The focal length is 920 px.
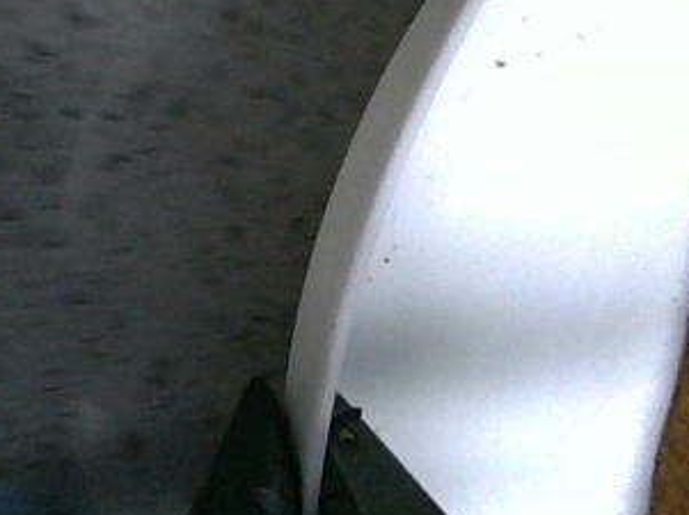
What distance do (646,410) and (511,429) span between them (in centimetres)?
2.8

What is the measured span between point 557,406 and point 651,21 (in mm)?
53

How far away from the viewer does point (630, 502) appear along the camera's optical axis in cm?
14.7

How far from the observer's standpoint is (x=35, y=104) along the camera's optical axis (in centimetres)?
9.7

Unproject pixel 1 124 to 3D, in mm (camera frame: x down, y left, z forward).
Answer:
(-14, 37, 95)

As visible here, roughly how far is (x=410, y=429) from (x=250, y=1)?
0.187 ft

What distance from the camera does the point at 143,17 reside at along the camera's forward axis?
0.338ft

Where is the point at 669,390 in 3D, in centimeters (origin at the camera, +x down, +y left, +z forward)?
(2.0, -4.8, 14.7)

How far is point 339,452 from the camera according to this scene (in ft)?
0.28

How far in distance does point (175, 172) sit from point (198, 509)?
0.147 feet

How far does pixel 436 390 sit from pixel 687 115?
54 millimetres

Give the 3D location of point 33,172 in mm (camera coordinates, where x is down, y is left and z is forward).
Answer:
(-9, 35, 98)

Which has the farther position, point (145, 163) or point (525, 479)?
point (525, 479)

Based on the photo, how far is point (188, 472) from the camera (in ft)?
0.38

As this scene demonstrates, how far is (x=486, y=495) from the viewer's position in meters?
0.13

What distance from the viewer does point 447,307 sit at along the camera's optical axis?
118 mm

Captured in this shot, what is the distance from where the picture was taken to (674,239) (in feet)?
0.46

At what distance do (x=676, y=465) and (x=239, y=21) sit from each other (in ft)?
0.30

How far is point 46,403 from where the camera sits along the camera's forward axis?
103 millimetres

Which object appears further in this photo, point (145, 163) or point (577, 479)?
point (577, 479)

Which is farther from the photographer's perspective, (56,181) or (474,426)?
(474,426)
